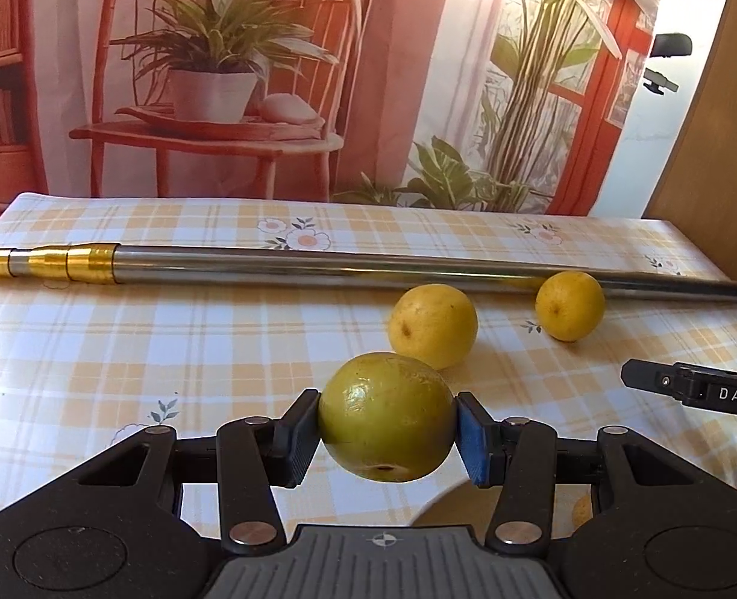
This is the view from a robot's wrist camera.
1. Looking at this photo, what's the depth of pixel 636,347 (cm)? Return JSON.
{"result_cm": 35.1}
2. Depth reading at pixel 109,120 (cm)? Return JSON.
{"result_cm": 60.8}
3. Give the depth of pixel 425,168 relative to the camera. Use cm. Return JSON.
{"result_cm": 74.6}
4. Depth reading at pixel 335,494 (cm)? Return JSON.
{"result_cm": 21.8}
